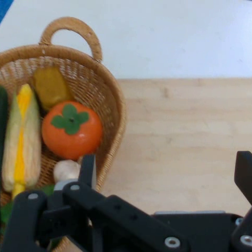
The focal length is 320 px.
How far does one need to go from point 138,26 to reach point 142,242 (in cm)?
64.5

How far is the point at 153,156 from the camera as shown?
516 mm

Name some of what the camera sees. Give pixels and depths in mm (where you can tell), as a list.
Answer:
- pepper (10,210)
- garlic (66,170): 442 mm

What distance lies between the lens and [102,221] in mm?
114

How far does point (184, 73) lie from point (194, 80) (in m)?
0.029

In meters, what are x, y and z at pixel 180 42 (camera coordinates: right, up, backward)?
(0.113, 0.174, -0.672)

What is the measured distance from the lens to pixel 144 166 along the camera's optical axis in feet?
1.657

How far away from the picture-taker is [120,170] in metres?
0.499

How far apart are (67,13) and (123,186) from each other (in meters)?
0.422

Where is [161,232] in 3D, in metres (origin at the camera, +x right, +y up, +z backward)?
(0.011, -0.033, -0.098)

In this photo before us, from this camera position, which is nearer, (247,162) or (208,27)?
(247,162)

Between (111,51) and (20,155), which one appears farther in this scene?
(111,51)

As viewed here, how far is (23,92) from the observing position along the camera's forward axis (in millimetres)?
520

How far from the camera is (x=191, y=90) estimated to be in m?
0.596

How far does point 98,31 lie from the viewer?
67.7 centimetres

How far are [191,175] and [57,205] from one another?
0.395 m

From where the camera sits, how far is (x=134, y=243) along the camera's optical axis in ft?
0.336
